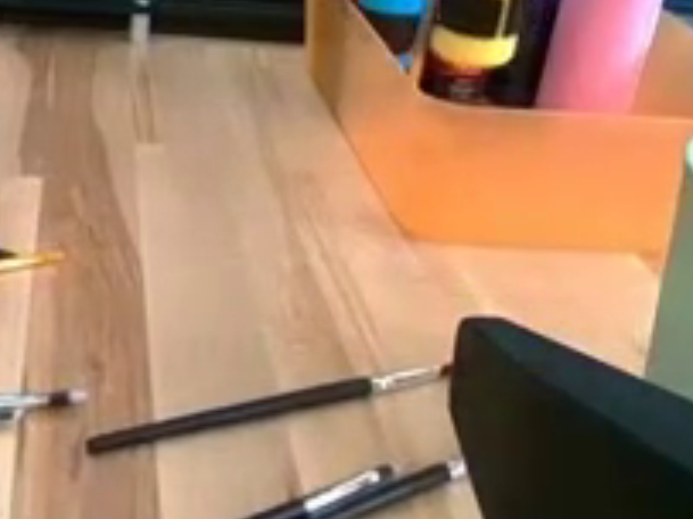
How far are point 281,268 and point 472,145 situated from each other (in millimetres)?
95

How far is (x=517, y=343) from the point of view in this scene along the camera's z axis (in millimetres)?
104

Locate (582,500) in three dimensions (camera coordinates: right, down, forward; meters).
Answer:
(0.017, 0.018, 0.093)

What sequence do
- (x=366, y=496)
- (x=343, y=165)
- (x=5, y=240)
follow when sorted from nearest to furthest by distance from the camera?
(x=366, y=496)
(x=5, y=240)
(x=343, y=165)

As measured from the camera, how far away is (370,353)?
425mm

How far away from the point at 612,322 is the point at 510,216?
0.205 ft

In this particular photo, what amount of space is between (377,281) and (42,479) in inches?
7.32

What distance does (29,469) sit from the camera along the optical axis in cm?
32.9

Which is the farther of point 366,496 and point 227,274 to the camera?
point 227,274

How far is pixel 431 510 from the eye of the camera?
13.99 inches

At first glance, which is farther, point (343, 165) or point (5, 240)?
point (343, 165)

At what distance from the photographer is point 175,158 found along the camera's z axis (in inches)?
21.29

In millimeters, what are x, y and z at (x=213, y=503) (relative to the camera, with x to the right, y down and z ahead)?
(-41, 72, 335)

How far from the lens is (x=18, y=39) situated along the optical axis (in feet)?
2.13

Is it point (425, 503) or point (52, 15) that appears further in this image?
point (52, 15)

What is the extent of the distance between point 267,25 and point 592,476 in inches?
25.88

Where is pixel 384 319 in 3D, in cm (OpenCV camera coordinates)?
(1.2, 2.3, 44.7)

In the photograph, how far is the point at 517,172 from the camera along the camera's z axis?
495mm

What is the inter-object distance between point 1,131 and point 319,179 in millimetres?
159

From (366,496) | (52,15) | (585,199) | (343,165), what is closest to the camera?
(366,496)

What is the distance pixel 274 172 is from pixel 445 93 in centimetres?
9.6

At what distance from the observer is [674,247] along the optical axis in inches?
14.19

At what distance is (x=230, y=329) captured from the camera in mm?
420
